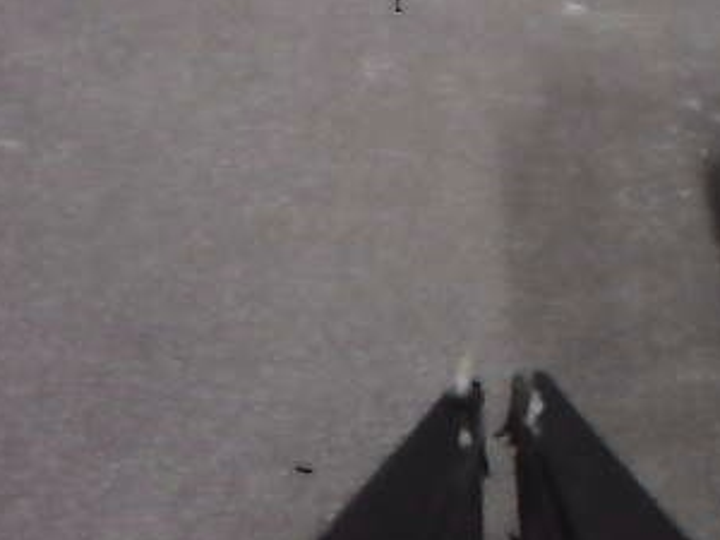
In this photo, does point (416, 382) lie less than 20cm from the point the shot was taken from?
(A) No (B) Yes
Answer:
(A) No
closer one? point (483, 416) / point (346, 138)
(A) point (483, 416) (B) point (346, 138)
Answer:
(A) point (483, 416)
Which one's further back, point (126, 450) or point (157, 82)?
(A) point (157, 82) (B) point (126, 450)
Answer:
(A) point (157, 82)
How far is point (6, 452) from where the picture was taken?
(A) 27cm (B) 15cm
Answer:
(A) 27cm
distance from camera to point (157, 234)?
(A) 8cm (B) 16cm (C) 33cm
Answer:
(C) 33cm
